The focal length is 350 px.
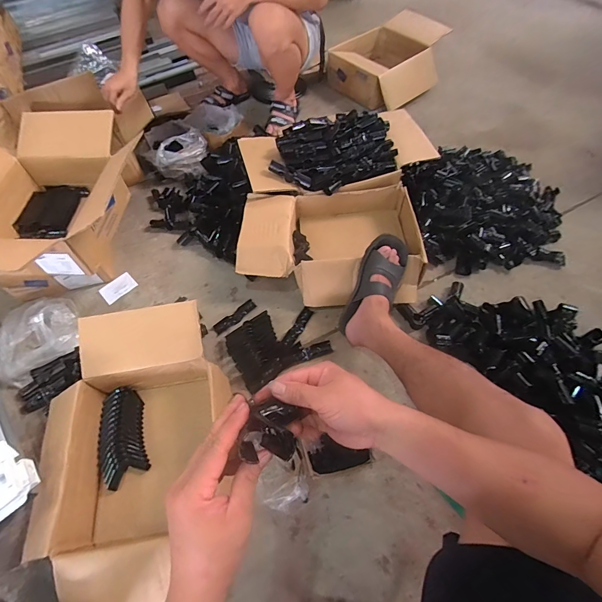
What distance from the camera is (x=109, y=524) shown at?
2.371ft

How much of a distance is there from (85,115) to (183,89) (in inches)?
30.16

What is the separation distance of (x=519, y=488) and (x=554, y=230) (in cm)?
93.7

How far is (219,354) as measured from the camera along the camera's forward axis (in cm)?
89.3

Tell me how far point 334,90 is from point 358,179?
744mm

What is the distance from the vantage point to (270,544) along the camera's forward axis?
708 millimetres

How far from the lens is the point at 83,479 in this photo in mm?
710

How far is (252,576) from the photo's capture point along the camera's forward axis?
68.7cm

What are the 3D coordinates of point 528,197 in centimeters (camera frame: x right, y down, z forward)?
(67.9, -31.2, 104.5)

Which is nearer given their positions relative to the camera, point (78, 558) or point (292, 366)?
point (78, 558)

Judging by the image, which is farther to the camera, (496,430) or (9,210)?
(9,210)

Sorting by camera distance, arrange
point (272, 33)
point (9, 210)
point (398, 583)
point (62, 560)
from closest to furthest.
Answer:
point (62, 560) < point (398, 583) < point (9, 210) < point (272, 33)

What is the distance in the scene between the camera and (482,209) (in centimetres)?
102.6

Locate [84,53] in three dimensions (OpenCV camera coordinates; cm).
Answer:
(-90.7, -103.5, 137.5)

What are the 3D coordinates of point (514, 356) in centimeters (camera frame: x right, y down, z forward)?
(45.8, 11.8, 76.8)

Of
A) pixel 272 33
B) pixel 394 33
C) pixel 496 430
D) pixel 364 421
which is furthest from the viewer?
pixel 394 33

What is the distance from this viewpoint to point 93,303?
97.0 cm

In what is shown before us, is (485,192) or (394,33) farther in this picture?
(394,33)

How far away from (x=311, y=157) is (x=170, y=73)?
3.389 ft

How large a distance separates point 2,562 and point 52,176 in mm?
946

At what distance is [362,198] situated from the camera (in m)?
1.00

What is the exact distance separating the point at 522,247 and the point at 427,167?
0.38 meters

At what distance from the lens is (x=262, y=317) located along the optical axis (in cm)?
91.7
